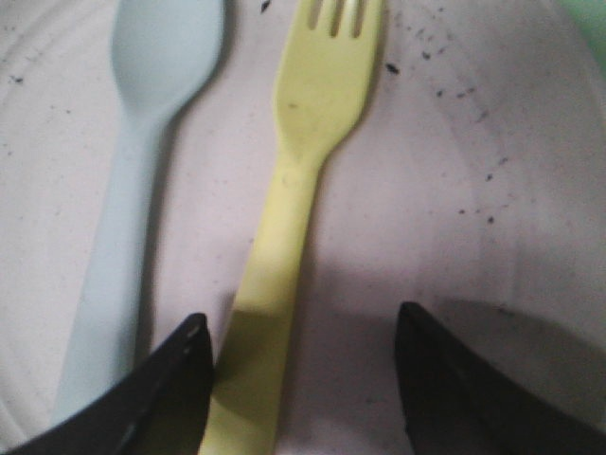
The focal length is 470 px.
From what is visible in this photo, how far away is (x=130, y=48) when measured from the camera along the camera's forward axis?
127 millimetres

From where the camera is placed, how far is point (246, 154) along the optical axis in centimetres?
12.9

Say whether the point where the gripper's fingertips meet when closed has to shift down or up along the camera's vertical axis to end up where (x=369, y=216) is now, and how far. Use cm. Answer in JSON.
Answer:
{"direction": "up", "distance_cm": 3.2}

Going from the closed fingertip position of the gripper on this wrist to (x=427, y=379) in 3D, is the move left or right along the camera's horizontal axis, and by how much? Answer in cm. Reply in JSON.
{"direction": "right", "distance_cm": 2.2}

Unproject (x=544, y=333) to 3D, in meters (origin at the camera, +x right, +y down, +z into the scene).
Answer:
(0.057, 0.027, 0.109)

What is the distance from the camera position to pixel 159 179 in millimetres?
128

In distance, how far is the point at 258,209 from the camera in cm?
12.8

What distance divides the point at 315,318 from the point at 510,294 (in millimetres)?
49

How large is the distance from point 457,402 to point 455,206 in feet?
0.188

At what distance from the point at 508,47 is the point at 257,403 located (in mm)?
104

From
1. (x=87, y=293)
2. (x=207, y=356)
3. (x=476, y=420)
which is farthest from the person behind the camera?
(x=87, y=293)

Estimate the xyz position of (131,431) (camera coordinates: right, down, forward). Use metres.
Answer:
(-0.024, 0.031, 0.067)

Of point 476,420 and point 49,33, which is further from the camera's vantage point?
point 49,33

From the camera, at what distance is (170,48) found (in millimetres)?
123

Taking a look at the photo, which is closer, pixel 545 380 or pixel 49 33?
pixel 545 380

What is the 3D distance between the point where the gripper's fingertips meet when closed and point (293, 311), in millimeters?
10

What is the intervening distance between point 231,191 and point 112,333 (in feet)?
0.160

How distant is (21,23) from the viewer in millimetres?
132

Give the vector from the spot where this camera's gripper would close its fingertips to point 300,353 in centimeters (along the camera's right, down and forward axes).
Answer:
(-0.3, 0.5, 0.9)

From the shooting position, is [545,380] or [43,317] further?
[43,317]

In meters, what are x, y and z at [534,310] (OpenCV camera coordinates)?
(0.055, 0.022, 0.111)

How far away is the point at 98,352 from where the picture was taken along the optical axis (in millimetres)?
125

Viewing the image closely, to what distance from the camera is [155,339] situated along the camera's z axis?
13.0 centimetres

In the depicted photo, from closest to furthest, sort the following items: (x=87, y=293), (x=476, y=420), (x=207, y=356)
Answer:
(x=476, y=420)
(x=207, y=356)
(x=87, y=293)

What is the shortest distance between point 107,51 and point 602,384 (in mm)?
148

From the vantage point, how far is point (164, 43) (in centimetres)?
12.3
